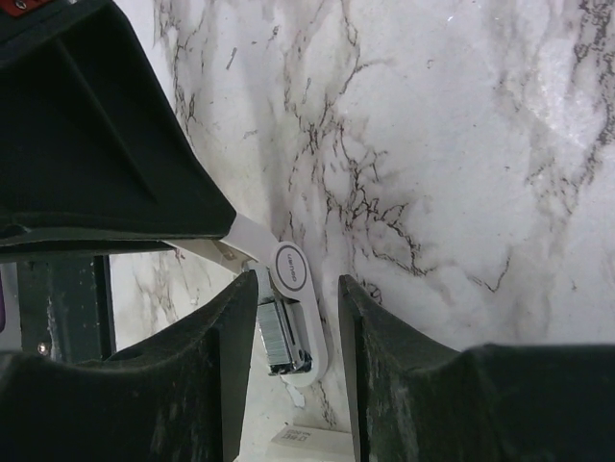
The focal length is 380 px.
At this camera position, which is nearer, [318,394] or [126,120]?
[126,120]

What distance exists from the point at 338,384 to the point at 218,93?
0.170 meters

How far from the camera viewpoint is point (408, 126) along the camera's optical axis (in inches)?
6.22

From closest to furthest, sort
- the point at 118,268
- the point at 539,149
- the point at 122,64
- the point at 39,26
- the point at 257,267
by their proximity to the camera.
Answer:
the point at 39,26 → the point at 122,64 → the point at 539,149 → the point at 257,267 → the point at 118,268

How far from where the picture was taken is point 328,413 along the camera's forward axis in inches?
6.92

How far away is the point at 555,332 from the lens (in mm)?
129

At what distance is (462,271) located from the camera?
146 millimetres

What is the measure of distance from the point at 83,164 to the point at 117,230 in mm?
19

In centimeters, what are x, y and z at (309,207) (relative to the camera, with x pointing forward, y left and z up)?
(18.3, 0.0, 1.3)

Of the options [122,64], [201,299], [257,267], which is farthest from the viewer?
[201,299]

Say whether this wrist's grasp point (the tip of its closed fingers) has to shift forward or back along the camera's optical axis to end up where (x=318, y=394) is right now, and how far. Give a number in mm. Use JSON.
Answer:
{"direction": "forward", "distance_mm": 29}

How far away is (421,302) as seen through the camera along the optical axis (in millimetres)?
154

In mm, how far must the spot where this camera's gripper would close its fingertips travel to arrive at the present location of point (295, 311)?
26

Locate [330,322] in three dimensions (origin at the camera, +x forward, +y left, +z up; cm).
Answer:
(17.6, -0.9, -4.2)

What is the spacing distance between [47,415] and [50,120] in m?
0.080

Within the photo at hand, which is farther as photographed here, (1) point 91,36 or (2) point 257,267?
(2) point 257,267

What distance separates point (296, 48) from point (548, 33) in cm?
11.0

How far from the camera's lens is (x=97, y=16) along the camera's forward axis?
0.097 m

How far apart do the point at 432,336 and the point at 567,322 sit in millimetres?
47

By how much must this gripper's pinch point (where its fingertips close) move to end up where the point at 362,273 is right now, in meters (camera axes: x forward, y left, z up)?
(0.019, -0.029, 0.002)

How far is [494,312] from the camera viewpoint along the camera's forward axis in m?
0.139

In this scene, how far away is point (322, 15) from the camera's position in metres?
0.181

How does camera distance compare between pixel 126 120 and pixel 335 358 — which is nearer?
pixel 126 120

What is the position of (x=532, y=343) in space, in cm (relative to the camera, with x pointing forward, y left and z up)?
(13.3, -7.9, -3.9)

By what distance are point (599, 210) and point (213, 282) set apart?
0.181 metres

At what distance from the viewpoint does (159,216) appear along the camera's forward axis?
11.5cm

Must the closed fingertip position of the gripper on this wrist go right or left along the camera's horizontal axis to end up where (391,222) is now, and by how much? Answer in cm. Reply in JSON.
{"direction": "right", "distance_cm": 4.0}
